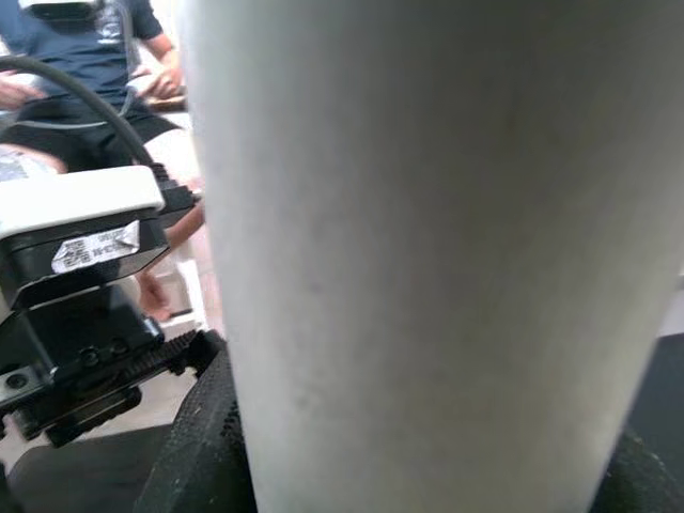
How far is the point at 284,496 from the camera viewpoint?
0.200 ft

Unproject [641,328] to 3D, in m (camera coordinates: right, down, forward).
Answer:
(0.036, 0.009, 0.051)

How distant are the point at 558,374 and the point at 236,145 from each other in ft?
0.143

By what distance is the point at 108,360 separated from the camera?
154 millimetres

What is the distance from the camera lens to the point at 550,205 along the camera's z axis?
40mm

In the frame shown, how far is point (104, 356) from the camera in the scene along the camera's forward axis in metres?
0.151

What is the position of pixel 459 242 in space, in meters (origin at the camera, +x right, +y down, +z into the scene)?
(0.011, -0.001, 0.041)

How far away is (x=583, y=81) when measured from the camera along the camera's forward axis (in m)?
0.036

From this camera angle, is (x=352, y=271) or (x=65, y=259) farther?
(x=65, y=259)

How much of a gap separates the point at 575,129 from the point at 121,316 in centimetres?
16.3

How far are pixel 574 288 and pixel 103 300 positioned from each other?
0.512 ft

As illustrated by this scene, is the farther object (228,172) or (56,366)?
(56,366)

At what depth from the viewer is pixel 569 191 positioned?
0.040 meters

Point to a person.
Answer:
[97,55]

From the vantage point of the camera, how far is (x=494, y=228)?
41 mm

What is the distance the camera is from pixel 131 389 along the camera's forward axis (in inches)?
6.67

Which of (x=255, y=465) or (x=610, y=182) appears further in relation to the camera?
(x=255, y=465)

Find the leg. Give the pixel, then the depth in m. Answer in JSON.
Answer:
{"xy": [428, 257], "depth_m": 0.042}

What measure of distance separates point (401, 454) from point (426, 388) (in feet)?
0.036
